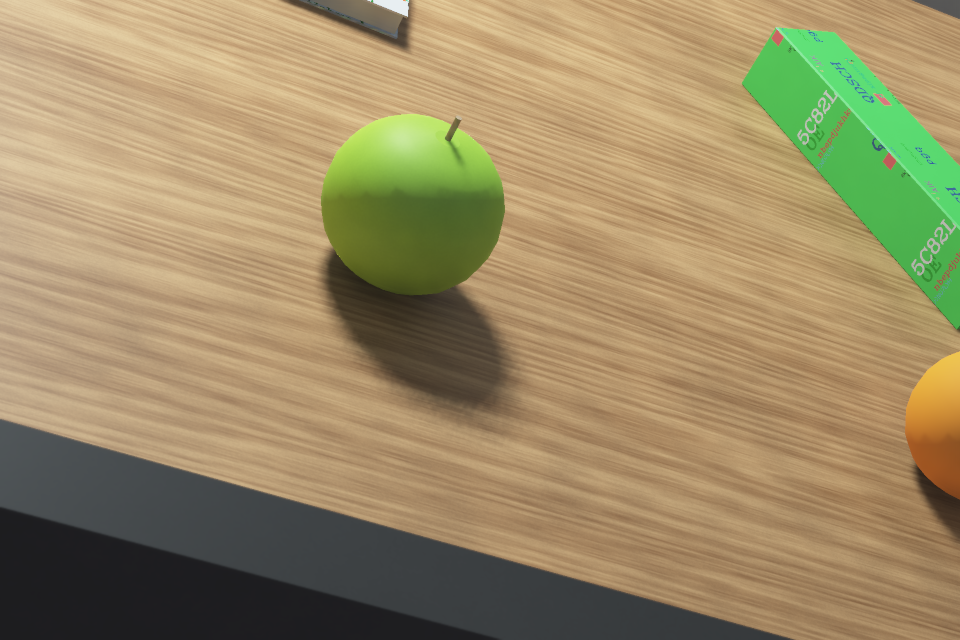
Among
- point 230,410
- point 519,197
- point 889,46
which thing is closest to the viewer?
point 230,410

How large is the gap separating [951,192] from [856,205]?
47 millimetres

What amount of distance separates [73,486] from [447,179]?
0.438 meters

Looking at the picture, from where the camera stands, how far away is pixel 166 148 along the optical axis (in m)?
0.815

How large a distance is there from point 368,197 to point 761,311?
0.736ft

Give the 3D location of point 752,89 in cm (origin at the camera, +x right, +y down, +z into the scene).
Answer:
(13.9, -11.7, 107.7)

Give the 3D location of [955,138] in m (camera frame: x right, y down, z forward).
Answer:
(0.258, -0.098, 1.149)

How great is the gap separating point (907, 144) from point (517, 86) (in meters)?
0.196

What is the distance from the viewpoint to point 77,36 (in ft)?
2.781

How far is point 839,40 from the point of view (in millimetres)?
1084

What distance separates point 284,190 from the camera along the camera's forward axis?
828 mm

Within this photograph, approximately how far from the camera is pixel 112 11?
2.866ft

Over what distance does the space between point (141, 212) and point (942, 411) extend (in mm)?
324

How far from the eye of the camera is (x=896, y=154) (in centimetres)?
100.9

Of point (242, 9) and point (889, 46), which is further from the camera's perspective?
point (889, 46)

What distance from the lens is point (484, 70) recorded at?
0.975m

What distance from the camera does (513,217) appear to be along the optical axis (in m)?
0.888

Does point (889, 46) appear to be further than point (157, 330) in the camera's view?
Yes

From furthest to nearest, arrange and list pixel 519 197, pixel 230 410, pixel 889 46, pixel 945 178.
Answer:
pixel 889 46 > pixel 945 178 > pixel 519 197 > pixel 230 410

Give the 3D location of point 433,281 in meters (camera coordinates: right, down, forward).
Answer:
(-0.017, -0.014, 0.783)

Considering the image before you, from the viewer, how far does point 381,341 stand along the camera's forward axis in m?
0.781

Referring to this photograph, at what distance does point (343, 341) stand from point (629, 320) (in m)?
0.146

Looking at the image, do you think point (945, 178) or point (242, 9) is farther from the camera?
point (945, 178)
